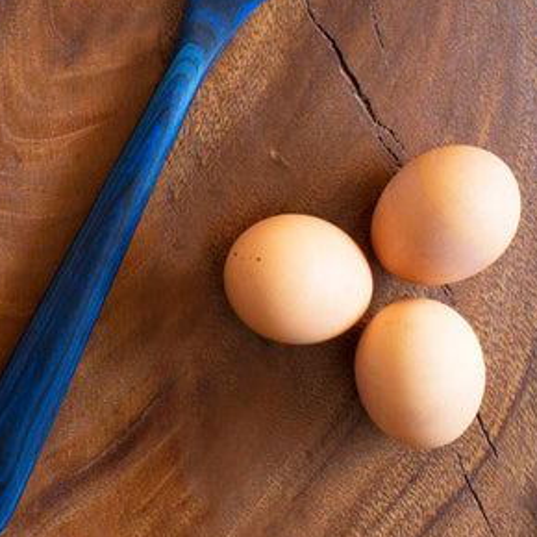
What's the depth to the brown egg at [447, 215] in millimetres? No need to be exact. Just the number.
426
Has the spoon handle got more than 780 mm of space between it and the camera?
nope
How far away does the spot at [154, 78] sit from the point where this was shot in millimetres? No need to be exact. Just the number.
462
